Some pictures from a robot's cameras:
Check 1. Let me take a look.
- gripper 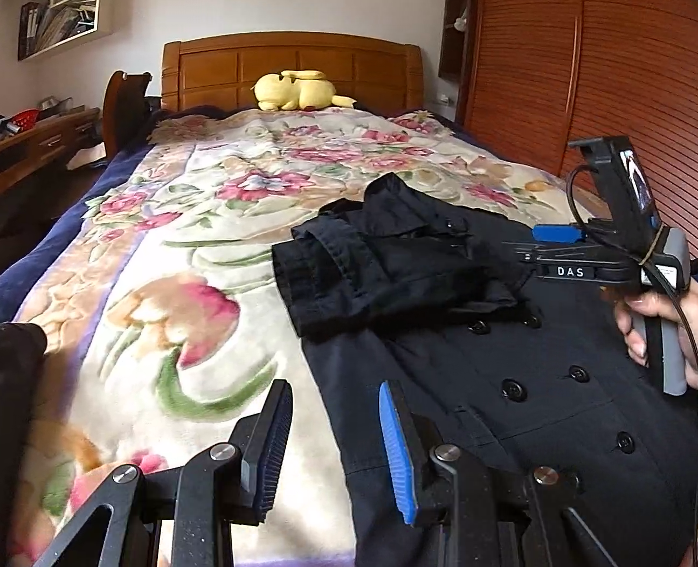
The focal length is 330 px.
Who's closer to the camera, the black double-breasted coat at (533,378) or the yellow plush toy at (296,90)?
Checking the black double-breasted coat at (533,378) against the yellow plush toy at (296,90), the one with less depth is the black double-breasted coat.
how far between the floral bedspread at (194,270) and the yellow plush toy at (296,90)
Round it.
The distance from the floral bedspread at (194,270) to the yellow plush toy at (296,90) is 123 centimeters.
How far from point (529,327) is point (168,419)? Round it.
The real-world distance between point (168,419) and point (529,327) is approximately 35 centimeters.
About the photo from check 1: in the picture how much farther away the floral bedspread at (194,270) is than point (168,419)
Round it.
Behind point (168,419), at a greater camera distance, sits the floral bedspread at (194,270), by 16 centimeters.
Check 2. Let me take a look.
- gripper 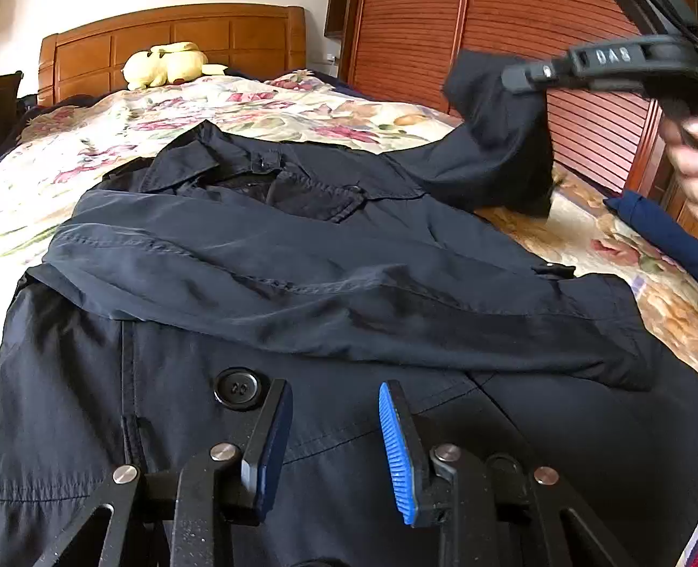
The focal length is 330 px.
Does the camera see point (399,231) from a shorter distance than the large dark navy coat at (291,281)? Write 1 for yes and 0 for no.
0
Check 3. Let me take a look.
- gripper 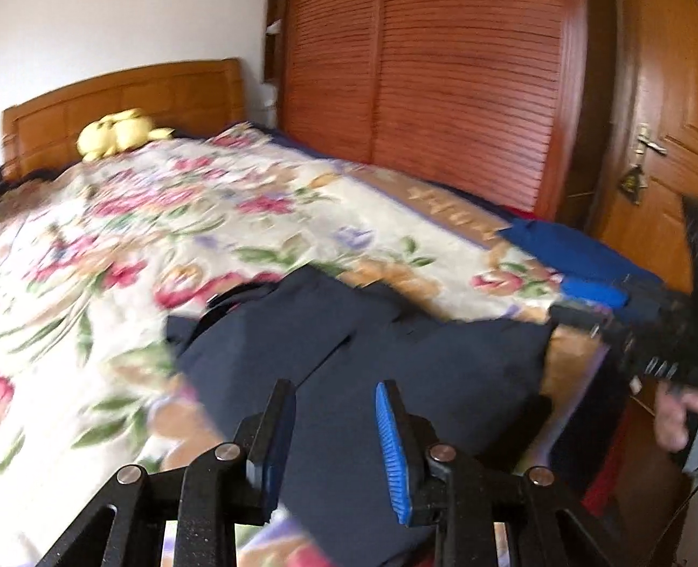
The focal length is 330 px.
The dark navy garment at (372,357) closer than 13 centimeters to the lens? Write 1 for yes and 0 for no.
0
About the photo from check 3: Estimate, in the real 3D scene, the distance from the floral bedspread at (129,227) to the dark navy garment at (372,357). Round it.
The floral bedspread at (129,227) and the dark navy garment at (372,357) sit about 68 centimeters from each other.
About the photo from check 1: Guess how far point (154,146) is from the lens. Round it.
Point (154,146) appears at a camera distance of 93 centimeters.
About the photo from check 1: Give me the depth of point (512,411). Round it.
In camera coordinates, point (512,411) has a depth of 22 centimeters.
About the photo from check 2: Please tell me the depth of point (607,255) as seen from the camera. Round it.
Relative to the camera, point (607,255) sits at a depth of 35 centimeters.
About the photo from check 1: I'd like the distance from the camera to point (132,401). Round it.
From the look of it, point (132,401) is 21 centimeters from the camera.
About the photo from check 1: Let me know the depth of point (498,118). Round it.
Point (498,118) sits 124 centimeters from the camera.
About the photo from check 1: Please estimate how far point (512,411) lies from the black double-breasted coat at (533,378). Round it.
The distance from point (512,411) to the black double-breasted coat at (533,378) is 5 centimeters.
